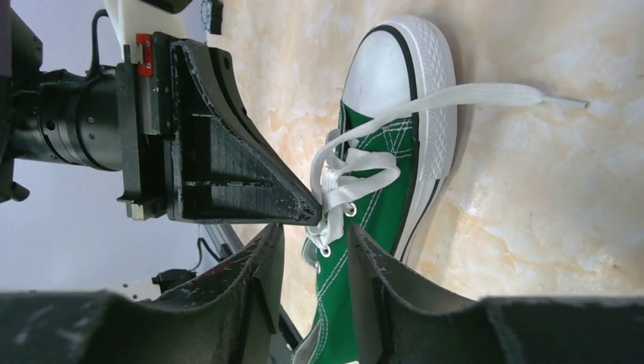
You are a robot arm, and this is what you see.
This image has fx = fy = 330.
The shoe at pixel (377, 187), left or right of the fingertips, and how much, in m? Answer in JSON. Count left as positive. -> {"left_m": -0.036}
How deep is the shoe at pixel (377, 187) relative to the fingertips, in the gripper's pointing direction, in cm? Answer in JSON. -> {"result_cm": 4.2}
